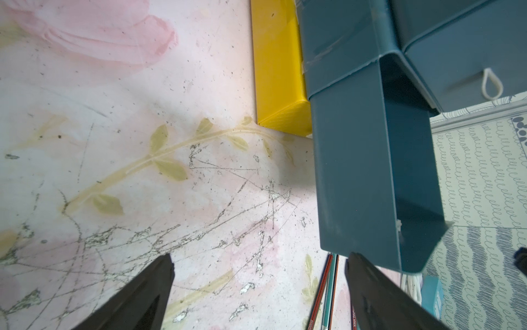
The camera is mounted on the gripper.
whats the distance gripper tips -> the yellow bottom drawer seen at <280, 71> Looks like 18.1 centimetres.
